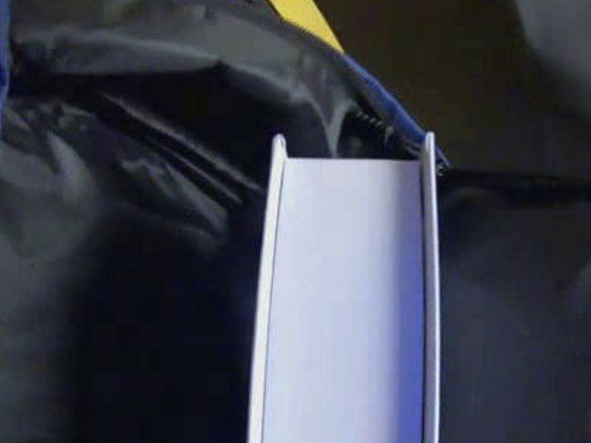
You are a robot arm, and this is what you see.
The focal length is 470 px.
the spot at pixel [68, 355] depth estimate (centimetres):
11.7
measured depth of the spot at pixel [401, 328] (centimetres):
8.8
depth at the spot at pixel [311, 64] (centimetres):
14.9
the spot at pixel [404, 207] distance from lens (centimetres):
10.3
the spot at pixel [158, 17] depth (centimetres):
12.2
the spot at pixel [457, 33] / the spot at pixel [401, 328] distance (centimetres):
39.6
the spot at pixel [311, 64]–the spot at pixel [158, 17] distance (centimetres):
5.4
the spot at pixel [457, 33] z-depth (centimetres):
38.2
